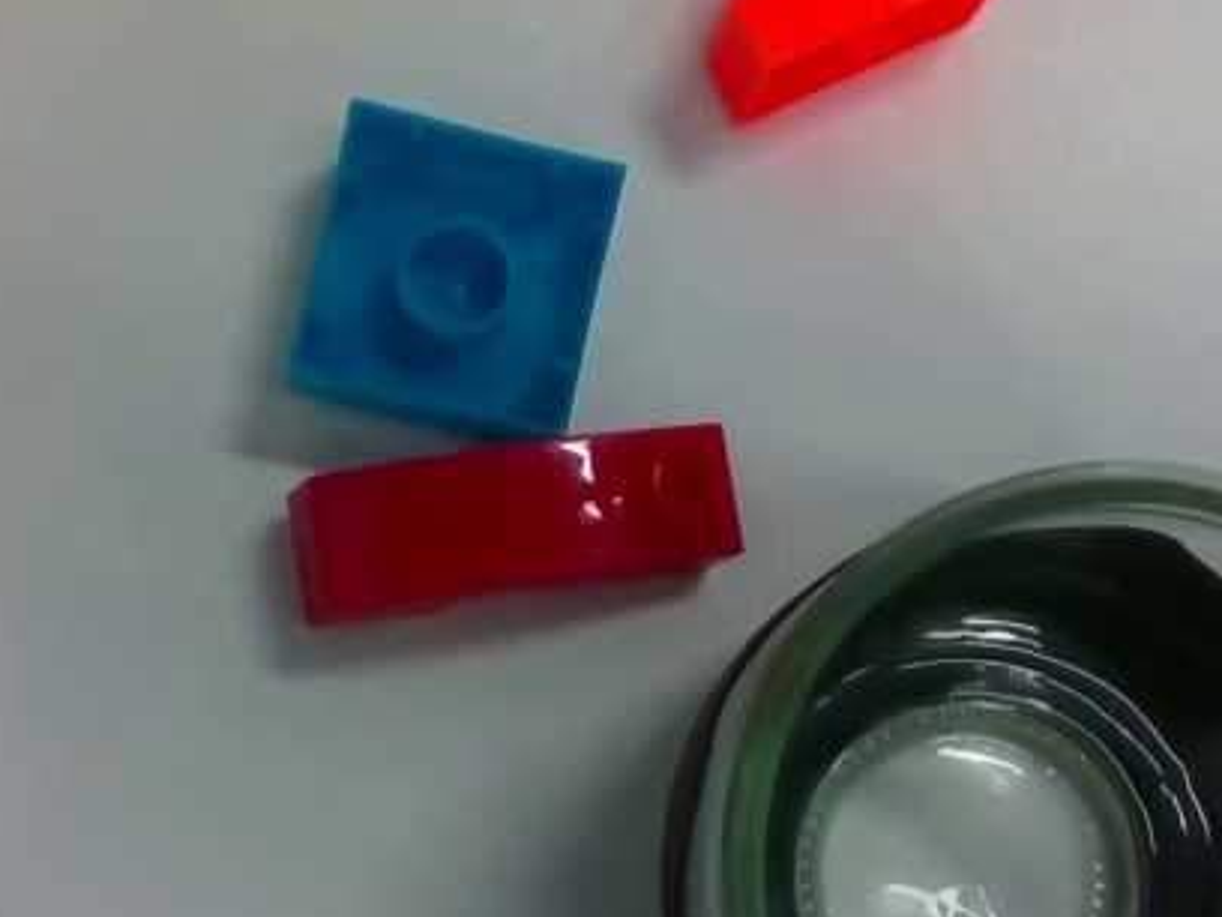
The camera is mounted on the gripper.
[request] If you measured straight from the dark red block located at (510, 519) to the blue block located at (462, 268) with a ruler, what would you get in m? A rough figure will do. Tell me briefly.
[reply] approx 0.03m
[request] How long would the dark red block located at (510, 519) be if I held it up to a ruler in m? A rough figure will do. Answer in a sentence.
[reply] I make the dark red block located at (510, 519) about 0.05m.
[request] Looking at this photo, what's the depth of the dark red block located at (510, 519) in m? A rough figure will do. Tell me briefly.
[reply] Roughly 0.20m from the viewpoint.
